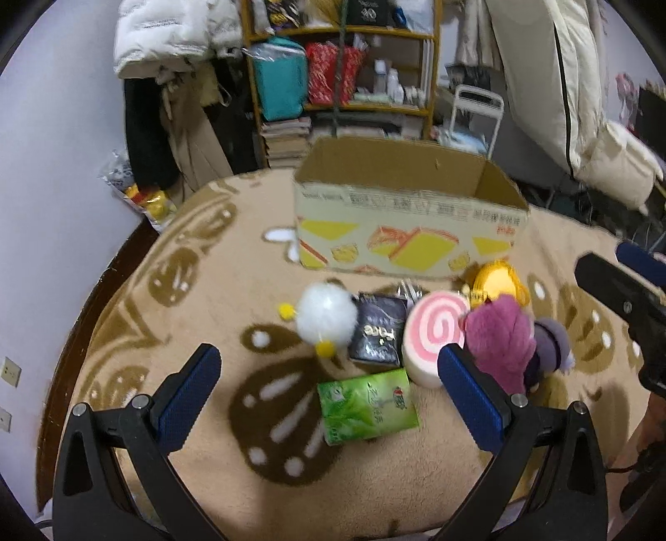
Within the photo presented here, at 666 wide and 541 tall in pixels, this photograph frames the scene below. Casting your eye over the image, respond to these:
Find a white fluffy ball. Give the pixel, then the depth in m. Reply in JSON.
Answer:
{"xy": [326, 318], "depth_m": 0.213}

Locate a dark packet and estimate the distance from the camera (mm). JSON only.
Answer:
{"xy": [378, 333], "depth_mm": 220}

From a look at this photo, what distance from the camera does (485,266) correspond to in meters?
0.237

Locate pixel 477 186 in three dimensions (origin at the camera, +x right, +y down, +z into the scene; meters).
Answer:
(0.220, -0.126, 0.321)

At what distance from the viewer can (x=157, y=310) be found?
0.282 m

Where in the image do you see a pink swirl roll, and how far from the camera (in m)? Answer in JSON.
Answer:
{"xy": [434, 333], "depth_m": 0.192}

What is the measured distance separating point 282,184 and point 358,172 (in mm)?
153

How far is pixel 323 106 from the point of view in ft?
2.688

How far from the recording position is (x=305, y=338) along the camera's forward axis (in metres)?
0.222

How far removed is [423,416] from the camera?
193 mm

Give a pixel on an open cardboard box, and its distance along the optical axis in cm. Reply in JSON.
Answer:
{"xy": [409, 233], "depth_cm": 24.1}

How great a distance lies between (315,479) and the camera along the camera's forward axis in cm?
16.4

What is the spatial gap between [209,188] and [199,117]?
54.5 cm

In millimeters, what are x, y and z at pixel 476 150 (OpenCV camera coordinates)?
(546, -450, 760)

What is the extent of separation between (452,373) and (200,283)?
0.297 meters

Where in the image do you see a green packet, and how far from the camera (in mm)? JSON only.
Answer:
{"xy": [368, 406], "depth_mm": 179}

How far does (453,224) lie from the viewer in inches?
8.80

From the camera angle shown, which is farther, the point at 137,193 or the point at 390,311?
the point at 137,193

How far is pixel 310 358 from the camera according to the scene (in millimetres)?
230

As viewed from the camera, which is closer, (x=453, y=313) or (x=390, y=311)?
(x=453, y=313)

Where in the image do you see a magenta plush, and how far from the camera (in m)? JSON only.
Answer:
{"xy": [501, 341], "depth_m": 0.153}

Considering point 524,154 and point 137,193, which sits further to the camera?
point 524,154

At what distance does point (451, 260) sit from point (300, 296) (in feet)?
0.557
